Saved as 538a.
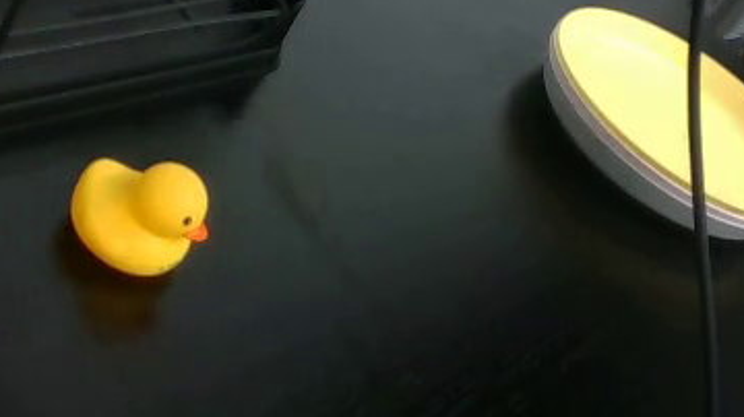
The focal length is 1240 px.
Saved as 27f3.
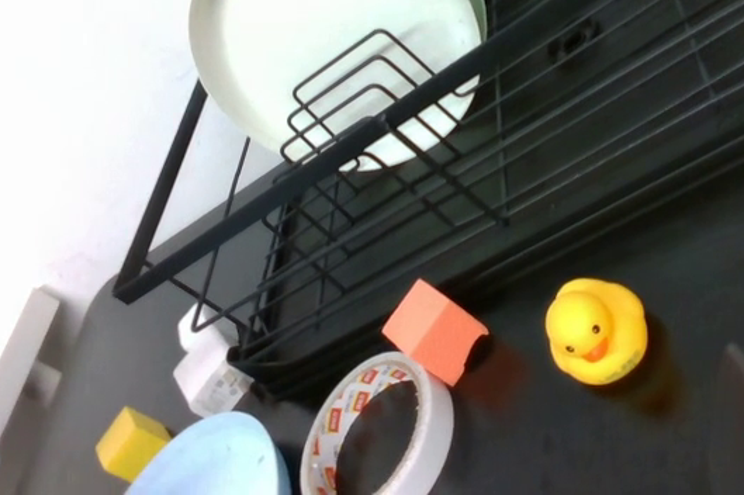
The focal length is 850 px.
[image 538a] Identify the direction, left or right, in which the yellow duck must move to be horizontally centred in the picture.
right
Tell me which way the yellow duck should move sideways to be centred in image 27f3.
left
